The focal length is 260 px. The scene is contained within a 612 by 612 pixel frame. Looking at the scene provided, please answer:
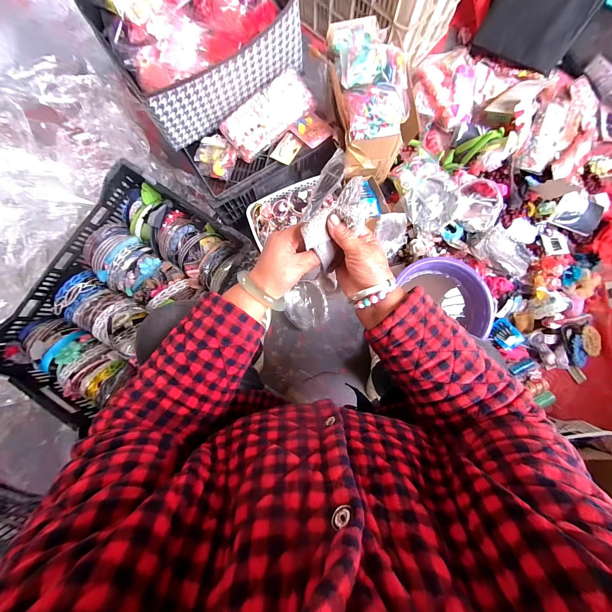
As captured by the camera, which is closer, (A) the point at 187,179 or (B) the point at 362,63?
(B) the point at 362,63

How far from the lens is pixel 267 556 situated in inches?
5.93

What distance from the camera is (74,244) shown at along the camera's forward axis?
659mm

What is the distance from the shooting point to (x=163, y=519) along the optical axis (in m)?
0.17

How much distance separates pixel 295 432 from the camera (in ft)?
0.83

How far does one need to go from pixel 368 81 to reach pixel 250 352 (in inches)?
25.30

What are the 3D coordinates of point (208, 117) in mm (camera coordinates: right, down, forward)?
(-240, -465, 633)

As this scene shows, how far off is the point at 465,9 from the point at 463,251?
0.87m

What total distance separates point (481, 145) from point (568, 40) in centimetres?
46.7

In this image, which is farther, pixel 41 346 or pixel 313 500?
pixel 41 346

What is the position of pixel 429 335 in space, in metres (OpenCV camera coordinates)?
(0.140, 0.033, 0.291)

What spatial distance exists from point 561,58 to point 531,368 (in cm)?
101.8

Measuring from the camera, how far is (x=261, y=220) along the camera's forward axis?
0.77 metres

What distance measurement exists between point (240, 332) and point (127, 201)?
65.8 centimetres

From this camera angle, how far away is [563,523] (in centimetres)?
17.1

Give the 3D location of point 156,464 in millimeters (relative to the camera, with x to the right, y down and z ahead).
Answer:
(-133, 141, 229)

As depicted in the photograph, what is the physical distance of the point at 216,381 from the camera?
302 mm

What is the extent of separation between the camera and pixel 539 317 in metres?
0.76

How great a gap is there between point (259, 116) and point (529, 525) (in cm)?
79.1

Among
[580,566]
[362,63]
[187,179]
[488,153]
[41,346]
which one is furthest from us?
[187,179]

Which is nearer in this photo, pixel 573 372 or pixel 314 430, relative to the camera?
pixel 314 430

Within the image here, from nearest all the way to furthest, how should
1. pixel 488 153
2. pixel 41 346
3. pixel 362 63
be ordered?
pixel 362 63 < pixel 41 346 < pixel 488 153

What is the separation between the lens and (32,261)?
31.72 inches
